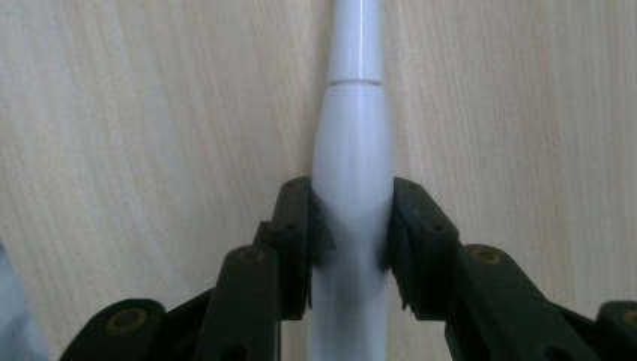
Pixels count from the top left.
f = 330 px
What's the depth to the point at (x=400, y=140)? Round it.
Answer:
It's 11 cm away.
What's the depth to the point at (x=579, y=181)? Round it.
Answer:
It's 12 cm away.
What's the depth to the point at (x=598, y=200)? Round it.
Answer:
It's 12 cm away.
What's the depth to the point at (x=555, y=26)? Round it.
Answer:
It's 11 cm away.
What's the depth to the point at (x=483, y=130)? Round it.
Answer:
It's 11 cm away.
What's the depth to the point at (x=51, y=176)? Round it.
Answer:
It's 11 cm away.
